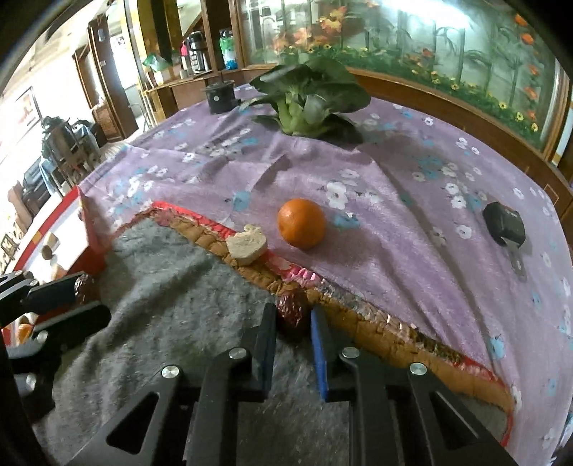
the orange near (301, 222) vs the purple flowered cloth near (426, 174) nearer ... The orange
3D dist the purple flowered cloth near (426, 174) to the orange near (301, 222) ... 187 millimeters
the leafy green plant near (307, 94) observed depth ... 200 millimeters
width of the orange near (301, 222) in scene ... 31 millimeters
